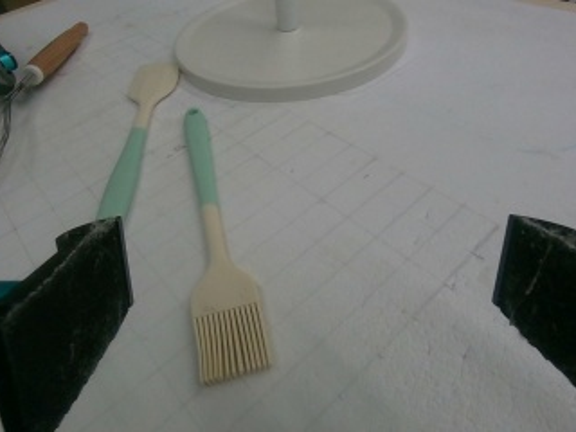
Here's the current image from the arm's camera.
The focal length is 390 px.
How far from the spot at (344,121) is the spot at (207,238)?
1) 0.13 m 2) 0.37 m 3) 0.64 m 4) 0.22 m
1) 0.13 m
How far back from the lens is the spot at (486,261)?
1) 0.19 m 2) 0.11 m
1) 0.19 m
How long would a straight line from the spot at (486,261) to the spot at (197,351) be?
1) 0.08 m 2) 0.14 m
2) 0.14 m
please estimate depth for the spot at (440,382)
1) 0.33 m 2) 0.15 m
2) 0.15 m
